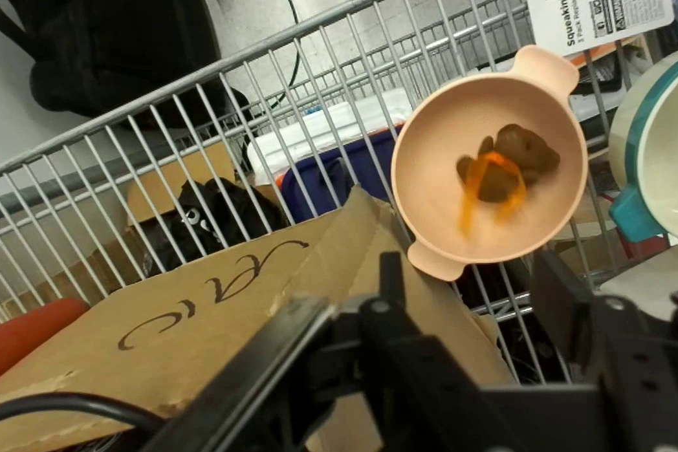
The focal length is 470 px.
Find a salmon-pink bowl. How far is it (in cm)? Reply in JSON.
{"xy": [489, 101], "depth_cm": 30.8}
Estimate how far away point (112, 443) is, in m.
0.196
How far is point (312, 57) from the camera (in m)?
1.015
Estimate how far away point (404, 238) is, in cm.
33.5
